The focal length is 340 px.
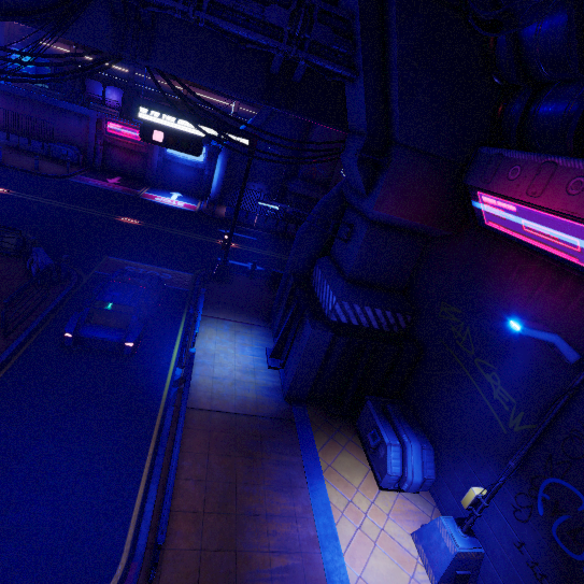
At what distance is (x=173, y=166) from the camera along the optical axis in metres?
31.3

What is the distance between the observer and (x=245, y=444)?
9.44 meters

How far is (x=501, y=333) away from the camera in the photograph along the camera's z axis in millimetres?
8673

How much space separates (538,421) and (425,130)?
7.07 meters

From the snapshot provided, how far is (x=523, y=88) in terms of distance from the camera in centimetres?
816

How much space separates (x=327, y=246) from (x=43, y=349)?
10132mm

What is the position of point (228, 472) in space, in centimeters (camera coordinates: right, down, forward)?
(-155, 434, 859)

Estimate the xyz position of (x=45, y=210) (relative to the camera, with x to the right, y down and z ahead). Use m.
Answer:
(-14.07, -4.71, 18.99)

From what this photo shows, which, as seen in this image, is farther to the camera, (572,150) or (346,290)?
(346,290)

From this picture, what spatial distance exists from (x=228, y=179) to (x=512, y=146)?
25113 mm

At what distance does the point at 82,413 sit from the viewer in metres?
8.91

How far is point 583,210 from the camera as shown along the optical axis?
244 inches

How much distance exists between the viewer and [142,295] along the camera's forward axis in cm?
1139

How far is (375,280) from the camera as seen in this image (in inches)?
429

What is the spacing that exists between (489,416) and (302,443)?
4.86 m

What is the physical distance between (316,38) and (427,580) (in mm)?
12656

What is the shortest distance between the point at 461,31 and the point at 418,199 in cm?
388

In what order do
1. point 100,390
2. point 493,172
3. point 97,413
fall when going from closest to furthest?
point 493,172
point 97,413
point 100,390

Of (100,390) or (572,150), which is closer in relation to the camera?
(572,150)

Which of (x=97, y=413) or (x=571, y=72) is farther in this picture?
(x=97, y=413)

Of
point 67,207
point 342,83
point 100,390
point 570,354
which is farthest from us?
point 67,207

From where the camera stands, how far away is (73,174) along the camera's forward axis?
86.0 ft

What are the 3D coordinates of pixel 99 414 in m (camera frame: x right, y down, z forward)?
(-5.02, 3.16, 9.04)
